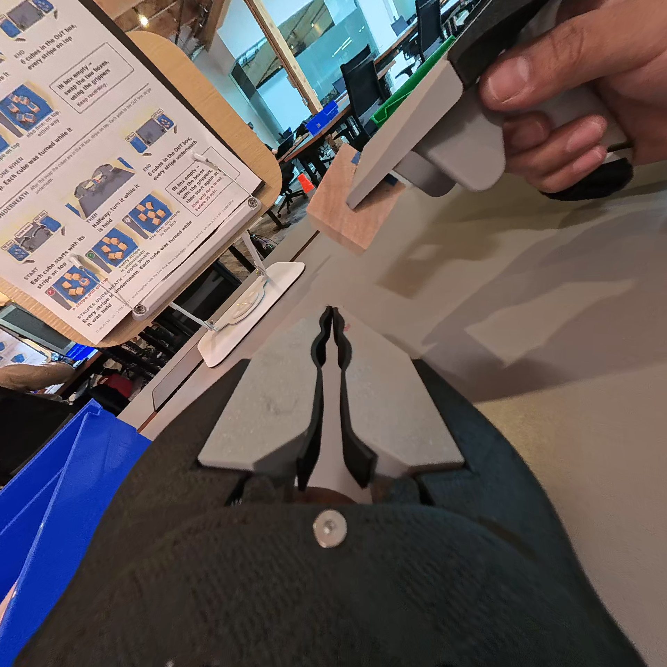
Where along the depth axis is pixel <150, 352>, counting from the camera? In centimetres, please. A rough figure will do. The depth is 329cm.
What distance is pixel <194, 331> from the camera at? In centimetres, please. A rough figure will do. 188cm from the camera.
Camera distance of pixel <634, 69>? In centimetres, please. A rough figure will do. Maybe 12cm.
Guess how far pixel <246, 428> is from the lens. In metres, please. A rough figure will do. I'd estimate 0.07m.
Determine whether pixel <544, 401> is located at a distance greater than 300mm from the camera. no
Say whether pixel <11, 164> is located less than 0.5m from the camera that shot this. yes
